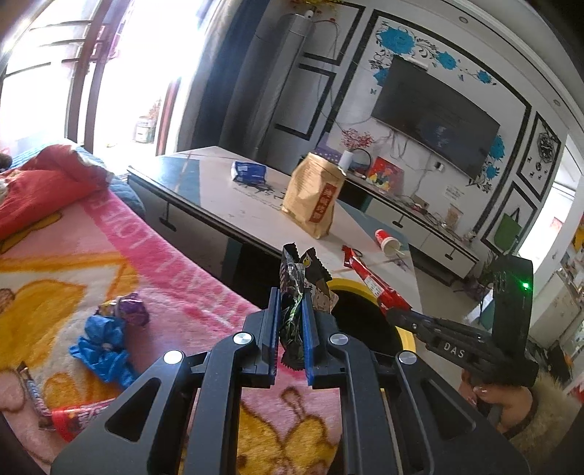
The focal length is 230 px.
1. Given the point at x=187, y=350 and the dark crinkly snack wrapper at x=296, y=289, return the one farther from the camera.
the point at x=187, y=350
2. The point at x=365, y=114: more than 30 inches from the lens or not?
yes
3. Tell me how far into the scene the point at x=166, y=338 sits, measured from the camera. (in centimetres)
20.2 centimetres
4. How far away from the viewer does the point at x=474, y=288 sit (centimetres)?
177.9 centimetres
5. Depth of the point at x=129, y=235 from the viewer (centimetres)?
29.4 centimetres
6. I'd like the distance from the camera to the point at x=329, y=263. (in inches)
26.9 inches
